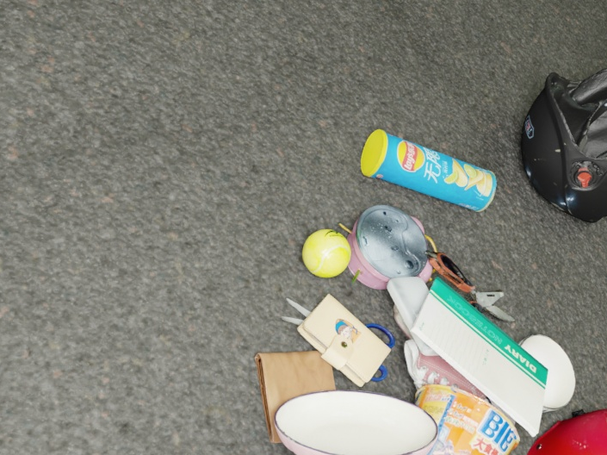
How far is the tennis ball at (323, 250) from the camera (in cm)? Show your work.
Edge pixels: (301, 253), (350, 253)
Real span across the line of sight ≈ 6.7 cm
Span in pixels = 350 - 301 = 49 px
Focal length ≈ 790 px
Depth = focal length * real span / span in pixels = 790 * 6.7 / 49 = 108.0 cm
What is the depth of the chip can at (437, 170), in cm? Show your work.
Edge pixels: (363, 149), (494, 193)
Real span across the line of sight ≈ 21.6 cm
Span in pixels = sqrt((494 - 363)^2 + (193 - 149)^2) = 138 px
Depth = focal length * real span / span in pixels = 790 * 21.6 / 138 = 123.7 cm
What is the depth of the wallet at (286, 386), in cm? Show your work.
Edge pixels: (279, 352), (279, 443)
Real span across the line of sight ≈ 11.4 cm
Span in pixels = 443 - 352 = 91 px
Depth = focal length * real span / span in pixels = 790 * 11.4 / 91 = 99.0 cm
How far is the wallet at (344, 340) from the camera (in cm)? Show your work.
Edge pixels: (310, 312), (377, 371)
Real span across the line of sight ≈ 11.7 cm
Span in pixels = sqrt((377 - 310)^2 + (371 - 312)^2) = 89 px
Depth = focal length * real span / span in pixels = 790 * 11.7 / 89 = 103.9 cm
